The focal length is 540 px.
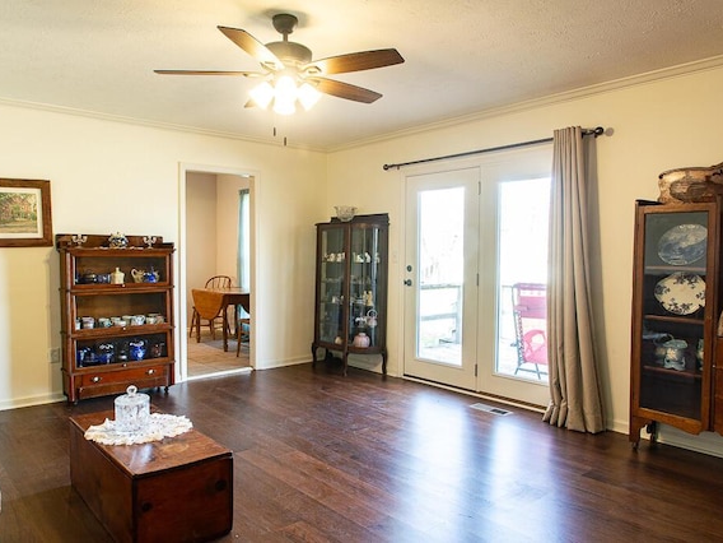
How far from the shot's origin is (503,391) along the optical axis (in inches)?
176

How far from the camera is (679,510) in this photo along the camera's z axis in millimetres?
2635

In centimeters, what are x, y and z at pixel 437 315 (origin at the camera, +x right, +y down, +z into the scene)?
(70, 41, 504)

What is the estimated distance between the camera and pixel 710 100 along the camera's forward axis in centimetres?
334

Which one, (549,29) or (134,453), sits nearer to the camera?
(134,453)

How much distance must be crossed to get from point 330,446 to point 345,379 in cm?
181

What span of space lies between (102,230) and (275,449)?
2.54m

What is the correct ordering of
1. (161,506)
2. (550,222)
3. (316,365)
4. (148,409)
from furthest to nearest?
(316,365), (550,222), (148,409), (161,506)

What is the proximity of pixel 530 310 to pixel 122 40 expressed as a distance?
3364 millimetres

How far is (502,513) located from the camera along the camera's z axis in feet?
8.45

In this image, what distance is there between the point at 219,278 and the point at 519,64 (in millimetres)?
5873

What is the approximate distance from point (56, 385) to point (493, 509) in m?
3.61

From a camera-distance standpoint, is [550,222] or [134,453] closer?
[134,453]

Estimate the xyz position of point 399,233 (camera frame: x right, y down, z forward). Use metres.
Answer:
(0.37, -0.37, 5.34)

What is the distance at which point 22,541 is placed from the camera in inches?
89.0

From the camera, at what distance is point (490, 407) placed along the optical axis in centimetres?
431

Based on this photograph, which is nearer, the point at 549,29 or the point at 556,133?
the point at 549,29

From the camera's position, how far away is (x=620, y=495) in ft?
9.15

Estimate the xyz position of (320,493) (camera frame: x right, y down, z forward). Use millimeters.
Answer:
(-212, 1135, 2749)

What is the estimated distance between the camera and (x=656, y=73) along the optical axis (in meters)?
3.49

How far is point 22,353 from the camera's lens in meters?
4.22

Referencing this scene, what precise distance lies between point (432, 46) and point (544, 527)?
254 centimetres

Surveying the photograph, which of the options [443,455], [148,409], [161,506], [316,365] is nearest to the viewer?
[161,506]
